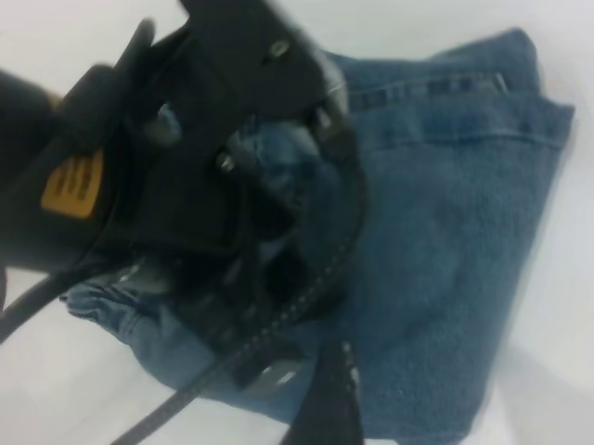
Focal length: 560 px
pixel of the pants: (445, 232)
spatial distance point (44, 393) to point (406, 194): 12.7 in
